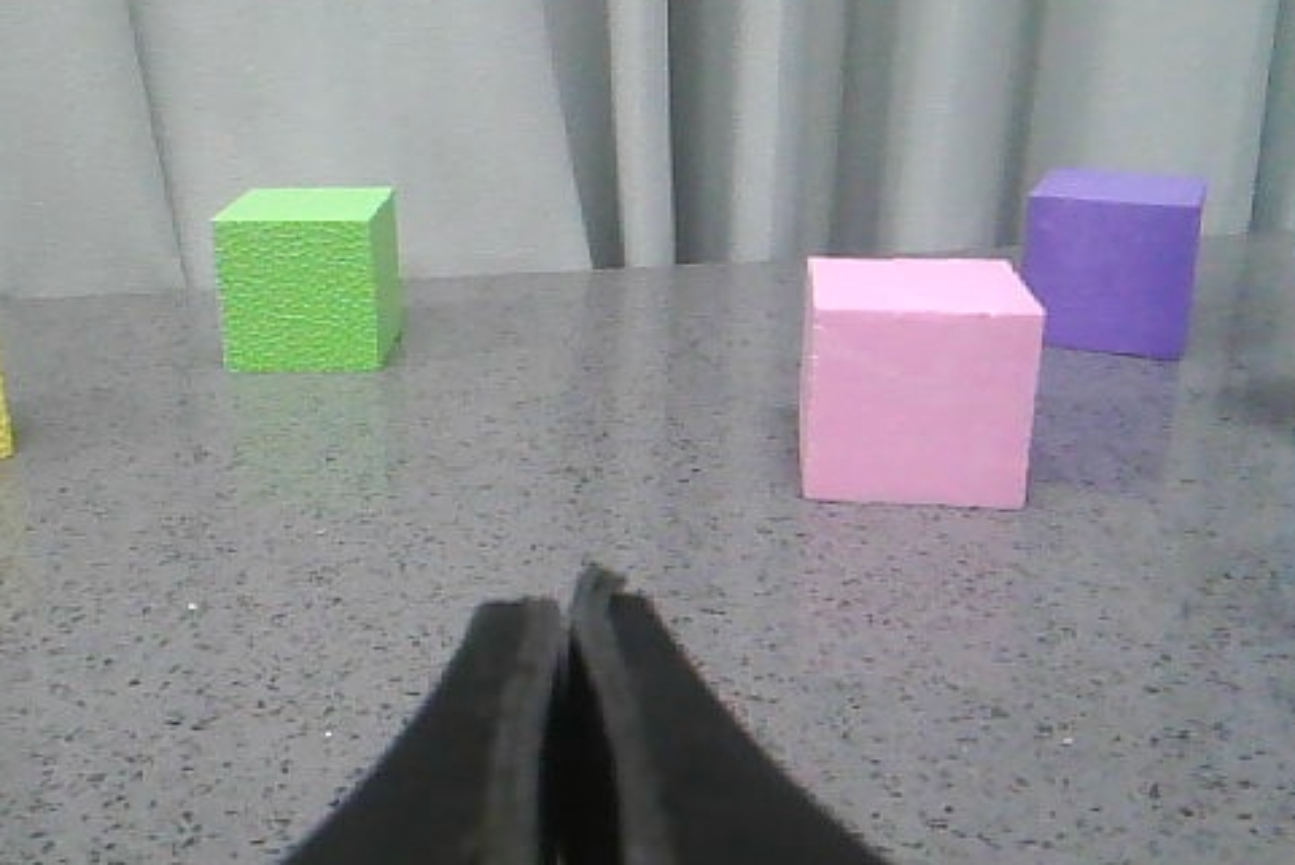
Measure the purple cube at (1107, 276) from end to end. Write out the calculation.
True span ≈ 7.1 cm
Edge pixels: (1100, 349), (1119, 174)
Span in the image = sqrt((1119 - 1100)^2 + (349 - 174)^2) = 176 px
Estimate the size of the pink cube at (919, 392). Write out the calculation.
True span ≈ 7.7 cm
Edge pixels: (915, 501), (926, 259)
Span in the image = sqrt((926 - 915)^2 + (501 - 259)^2) = 242 px
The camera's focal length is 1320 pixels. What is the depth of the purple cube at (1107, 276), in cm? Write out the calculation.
Distance = focal length * true span / span in the image = 1320 * 7.1 / 176 = 53.2 cm
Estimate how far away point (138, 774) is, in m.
0.27
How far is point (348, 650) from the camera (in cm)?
31.5
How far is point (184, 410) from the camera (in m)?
0.47
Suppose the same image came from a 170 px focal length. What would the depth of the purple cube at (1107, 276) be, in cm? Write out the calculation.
Distance = focal length * true span / span in the image = 170 * 7.1 / 176 = 6.9 cm
